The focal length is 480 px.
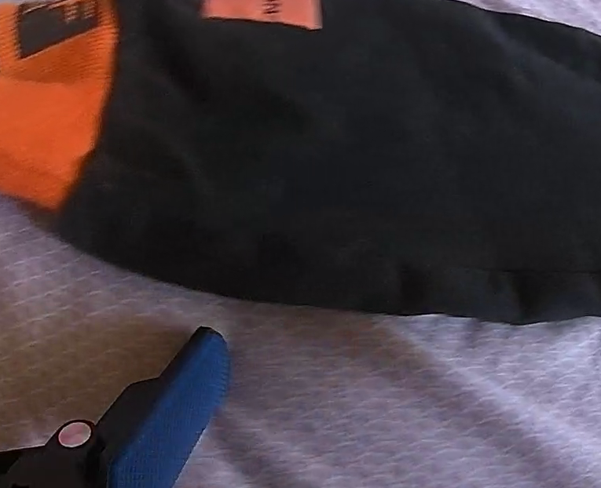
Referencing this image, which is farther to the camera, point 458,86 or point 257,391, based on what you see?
point 458,86

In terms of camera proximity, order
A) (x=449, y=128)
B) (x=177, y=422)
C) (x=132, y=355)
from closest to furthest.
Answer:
(x=177, y=422)
(x=132, y=355)
(x=449, y=128)

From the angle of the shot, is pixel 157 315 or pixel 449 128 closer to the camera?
pixel 157 315

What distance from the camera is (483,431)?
0.375 feet

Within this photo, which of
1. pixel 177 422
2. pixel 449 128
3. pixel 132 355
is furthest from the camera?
pixel 449 128

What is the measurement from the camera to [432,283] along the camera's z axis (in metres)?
0.13

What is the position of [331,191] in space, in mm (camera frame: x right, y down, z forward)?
(9, -14, 134)

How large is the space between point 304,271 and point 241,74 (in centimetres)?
6.6

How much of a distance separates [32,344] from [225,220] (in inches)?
2.48

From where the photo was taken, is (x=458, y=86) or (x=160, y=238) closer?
(x=160, y=238)

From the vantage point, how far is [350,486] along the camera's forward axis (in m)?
0.11

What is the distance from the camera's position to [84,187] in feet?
0.39

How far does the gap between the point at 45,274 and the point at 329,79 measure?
105mm

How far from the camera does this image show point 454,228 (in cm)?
13.4

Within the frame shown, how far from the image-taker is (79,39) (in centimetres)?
13.8

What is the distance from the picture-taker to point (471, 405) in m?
0.12

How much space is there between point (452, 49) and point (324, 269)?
100 mm

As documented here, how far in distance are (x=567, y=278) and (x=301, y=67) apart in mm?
108

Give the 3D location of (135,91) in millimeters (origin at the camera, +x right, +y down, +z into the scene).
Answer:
(-52, -44, 137)

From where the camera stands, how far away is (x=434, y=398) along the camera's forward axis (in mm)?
116

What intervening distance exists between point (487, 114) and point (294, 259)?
8.6 centimetres

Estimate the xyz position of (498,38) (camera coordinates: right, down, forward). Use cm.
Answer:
(7.6, -8.2, 16.9)

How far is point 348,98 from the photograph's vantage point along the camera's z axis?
0.15m
